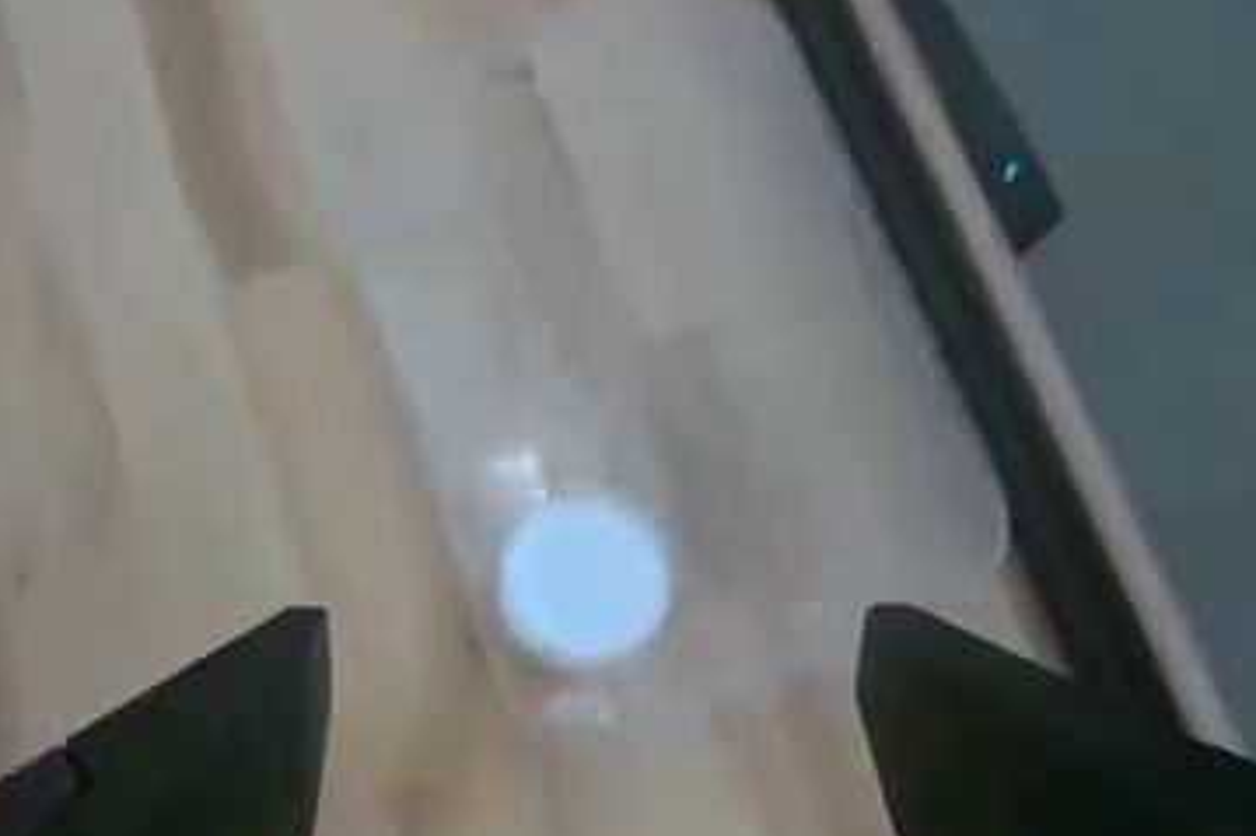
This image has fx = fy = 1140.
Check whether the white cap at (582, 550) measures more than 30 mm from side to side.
Yes
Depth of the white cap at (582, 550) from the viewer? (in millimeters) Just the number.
302
